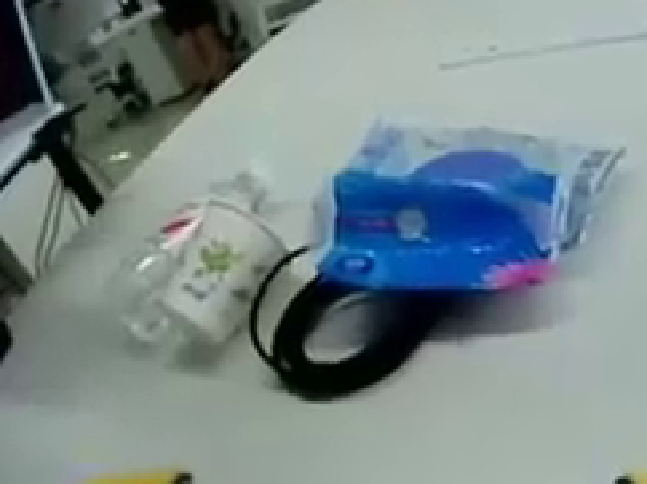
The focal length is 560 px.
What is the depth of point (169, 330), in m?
0.40
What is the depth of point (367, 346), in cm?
30.6
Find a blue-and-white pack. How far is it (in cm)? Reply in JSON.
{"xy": [434, 207], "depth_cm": 32.8}
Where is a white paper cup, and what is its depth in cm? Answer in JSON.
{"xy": [231, 247], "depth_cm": 34.6}
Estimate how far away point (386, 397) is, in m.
0.29
